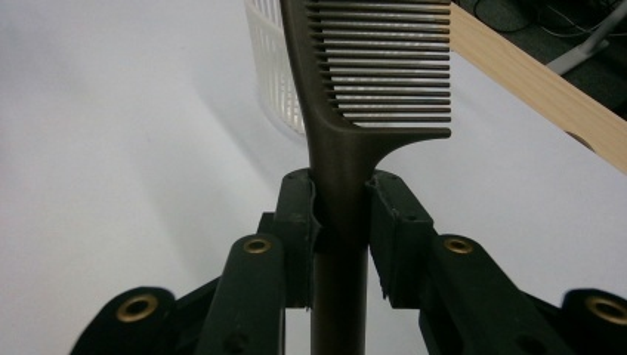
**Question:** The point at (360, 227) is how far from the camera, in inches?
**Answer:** About 4 inches from the camera.

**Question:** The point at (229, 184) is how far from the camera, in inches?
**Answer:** About 10 inches from the camera.

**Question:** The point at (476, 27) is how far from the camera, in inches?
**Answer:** About 15 inches from the camera.

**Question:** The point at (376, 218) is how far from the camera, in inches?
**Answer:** About 3 inches from the camera.

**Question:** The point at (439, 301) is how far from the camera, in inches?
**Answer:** About 3 inches from the camera.

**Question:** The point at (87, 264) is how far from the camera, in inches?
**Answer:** About 8 inches from the camera.

